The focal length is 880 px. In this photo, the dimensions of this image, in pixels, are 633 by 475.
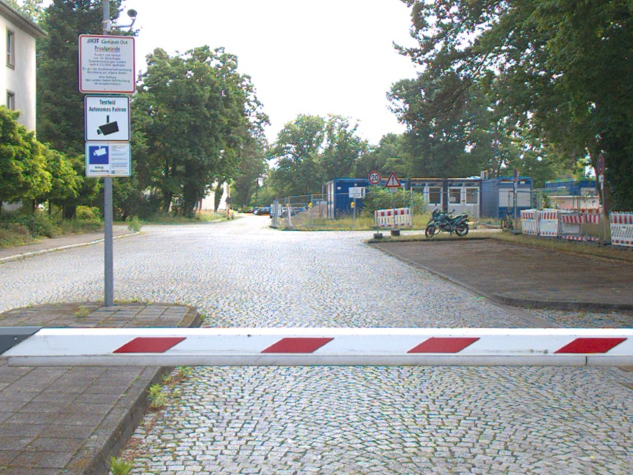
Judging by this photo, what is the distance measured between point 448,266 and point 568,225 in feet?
37.2

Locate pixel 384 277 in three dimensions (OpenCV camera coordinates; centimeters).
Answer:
(158, 88, 2069)

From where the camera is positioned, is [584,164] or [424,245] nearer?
[424,245]

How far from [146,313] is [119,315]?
338 mm

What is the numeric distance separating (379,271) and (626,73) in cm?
983

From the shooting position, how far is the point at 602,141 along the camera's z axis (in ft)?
120

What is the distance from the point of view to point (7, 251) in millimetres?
29963

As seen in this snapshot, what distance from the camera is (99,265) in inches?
895

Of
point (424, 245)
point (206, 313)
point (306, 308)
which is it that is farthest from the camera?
point (424, 245)

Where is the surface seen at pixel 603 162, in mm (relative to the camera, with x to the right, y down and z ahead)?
(11793, -2949, 36480)

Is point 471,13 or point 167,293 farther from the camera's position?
point 471,13

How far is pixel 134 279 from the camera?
1802 cm

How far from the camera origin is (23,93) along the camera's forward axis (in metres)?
52.1

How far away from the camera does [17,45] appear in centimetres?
5099

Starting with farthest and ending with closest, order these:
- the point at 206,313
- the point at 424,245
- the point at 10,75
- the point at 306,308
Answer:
the point at 10,75
the point at 424,245
the point at 306,308
the point at 206,313

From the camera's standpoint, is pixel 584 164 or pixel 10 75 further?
pixel 10 75

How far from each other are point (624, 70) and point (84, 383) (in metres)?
23.9

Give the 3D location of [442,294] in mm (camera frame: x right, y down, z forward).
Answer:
(2408, 1030, 16914)

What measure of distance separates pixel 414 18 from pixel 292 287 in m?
25.6

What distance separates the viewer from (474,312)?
46.5ft

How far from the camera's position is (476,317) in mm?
13448

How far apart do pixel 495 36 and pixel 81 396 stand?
80.8ft

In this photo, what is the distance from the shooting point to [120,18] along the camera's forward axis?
52.8 metres
